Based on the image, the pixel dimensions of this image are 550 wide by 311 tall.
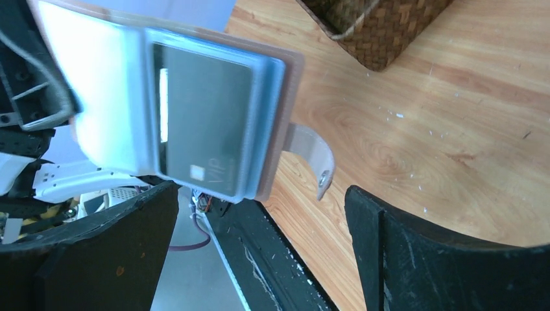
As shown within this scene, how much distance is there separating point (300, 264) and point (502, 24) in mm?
326

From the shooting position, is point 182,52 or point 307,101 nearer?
point 182,52

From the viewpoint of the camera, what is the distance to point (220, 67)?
0.140 metres

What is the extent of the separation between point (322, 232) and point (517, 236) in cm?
18.6

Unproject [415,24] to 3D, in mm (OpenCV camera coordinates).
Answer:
(145, -131, 279)

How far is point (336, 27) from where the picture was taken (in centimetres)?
38.4

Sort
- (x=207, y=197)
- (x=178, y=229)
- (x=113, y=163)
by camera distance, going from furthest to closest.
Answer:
1. (x=178, y=229)
2. (x=207, y=197)
3. (x=113, y=163)

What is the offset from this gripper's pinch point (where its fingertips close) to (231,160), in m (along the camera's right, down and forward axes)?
(-0.019, -0.014, 0.019)

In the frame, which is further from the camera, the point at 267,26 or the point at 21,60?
the point at 267,26

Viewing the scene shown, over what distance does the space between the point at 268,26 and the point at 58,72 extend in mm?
419

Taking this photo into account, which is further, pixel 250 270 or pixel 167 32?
pixel 250 270

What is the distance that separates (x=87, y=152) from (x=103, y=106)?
0.044m

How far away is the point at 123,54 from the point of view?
0.142 metres

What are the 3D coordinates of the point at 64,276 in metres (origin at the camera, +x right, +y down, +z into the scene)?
(-0.052, 0.031, 0.068)

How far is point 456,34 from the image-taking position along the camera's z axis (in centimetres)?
26.5

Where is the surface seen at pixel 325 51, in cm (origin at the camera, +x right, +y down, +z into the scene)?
(7.7, -14.6, 39.5)

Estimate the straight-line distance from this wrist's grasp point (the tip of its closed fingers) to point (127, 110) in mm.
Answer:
91

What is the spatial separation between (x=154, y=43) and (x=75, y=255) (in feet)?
0.350

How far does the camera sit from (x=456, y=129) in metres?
0.251

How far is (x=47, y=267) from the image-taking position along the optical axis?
6.3 cm

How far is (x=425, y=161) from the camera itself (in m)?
0.266

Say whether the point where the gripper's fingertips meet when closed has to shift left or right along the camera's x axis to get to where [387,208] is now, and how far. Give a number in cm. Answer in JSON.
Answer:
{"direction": "right", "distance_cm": 4.9}

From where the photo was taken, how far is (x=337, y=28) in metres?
0.384

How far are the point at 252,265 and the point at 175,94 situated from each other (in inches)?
13.41

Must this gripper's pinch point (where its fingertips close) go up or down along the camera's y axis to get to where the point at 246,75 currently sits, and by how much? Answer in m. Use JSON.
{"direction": "up", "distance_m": 0.058}

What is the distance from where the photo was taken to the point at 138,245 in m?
0.105

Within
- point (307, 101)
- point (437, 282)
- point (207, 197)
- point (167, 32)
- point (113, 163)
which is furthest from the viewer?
point (207, 197)
